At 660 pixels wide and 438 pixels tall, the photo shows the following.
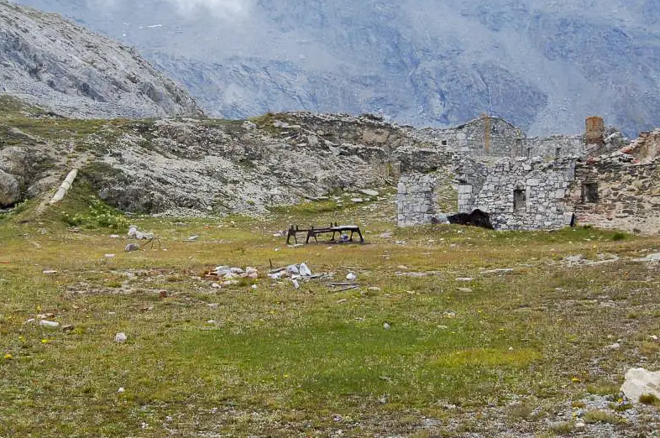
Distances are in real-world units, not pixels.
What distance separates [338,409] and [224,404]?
2368 mm

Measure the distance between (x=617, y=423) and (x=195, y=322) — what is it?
41.2 ft

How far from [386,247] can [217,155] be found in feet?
102

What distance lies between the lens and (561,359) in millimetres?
16237

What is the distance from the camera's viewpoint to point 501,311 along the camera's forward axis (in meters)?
21.6

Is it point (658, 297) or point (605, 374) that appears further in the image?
point (658, 297)

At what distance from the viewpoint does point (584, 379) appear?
14613 mm

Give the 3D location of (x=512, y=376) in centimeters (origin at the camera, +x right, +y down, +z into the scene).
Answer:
(388, 334, 1536)

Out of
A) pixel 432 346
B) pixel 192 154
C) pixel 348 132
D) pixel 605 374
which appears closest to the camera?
pixel 605 374

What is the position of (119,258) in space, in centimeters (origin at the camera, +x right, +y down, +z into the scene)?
(-972, 184, 3288)

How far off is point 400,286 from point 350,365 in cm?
936

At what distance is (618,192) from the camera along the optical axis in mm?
37938

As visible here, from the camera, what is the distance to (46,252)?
3496 cm

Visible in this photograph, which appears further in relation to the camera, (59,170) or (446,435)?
(59,170)

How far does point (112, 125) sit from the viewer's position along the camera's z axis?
6380 cm

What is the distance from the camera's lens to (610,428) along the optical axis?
11921 millimetres

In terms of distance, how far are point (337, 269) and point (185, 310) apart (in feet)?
29.0

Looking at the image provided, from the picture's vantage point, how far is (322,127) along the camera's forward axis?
247ft

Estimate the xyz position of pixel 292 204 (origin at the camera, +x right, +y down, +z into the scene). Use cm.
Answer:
(-311, -124, 5929)

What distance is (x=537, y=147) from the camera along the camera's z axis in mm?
65794

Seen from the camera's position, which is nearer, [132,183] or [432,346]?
[432,346]

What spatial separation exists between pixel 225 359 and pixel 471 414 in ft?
21.8

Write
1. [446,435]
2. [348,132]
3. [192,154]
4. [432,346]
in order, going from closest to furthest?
[446,435] → [432,346] → [192,154] → [348,132]
